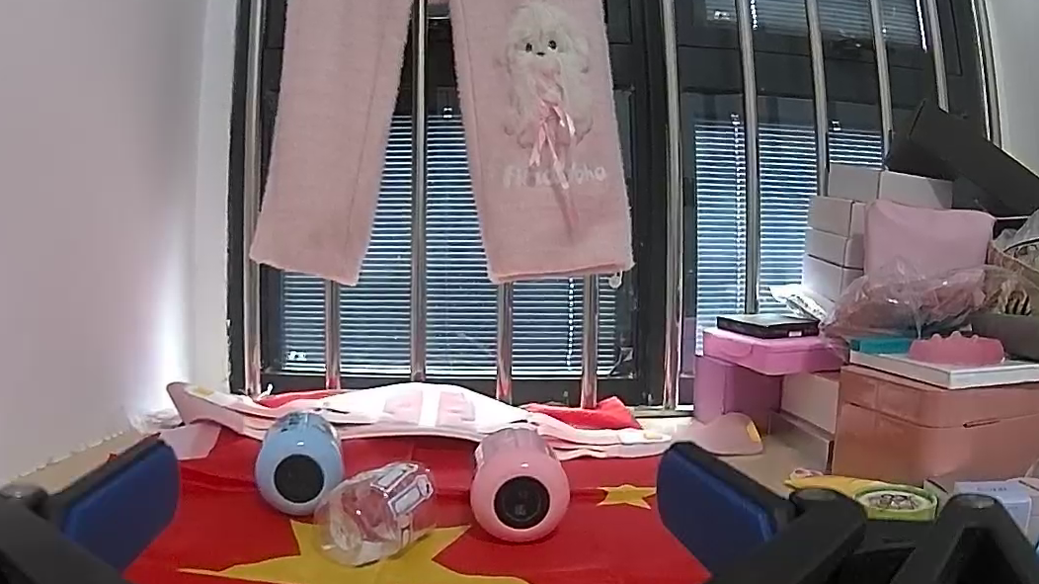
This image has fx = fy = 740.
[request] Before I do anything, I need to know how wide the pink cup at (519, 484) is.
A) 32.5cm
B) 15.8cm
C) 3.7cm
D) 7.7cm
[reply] D
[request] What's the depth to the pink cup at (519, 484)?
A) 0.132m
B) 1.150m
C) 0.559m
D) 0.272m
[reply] C
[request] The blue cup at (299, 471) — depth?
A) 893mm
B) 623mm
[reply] B
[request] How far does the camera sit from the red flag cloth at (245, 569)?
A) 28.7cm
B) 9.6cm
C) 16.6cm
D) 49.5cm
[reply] D
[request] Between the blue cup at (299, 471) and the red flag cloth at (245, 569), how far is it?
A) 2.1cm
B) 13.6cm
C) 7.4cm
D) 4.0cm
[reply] B
